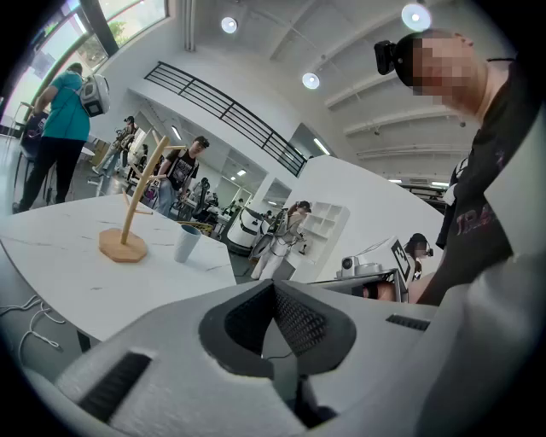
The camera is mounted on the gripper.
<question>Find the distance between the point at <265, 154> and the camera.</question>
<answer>3.55 meters</answer>
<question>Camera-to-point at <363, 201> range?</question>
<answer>2.10 meters</answer>
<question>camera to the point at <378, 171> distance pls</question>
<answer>4.08 meters</answer>
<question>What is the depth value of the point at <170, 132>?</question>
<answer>3.58 meters</answer>
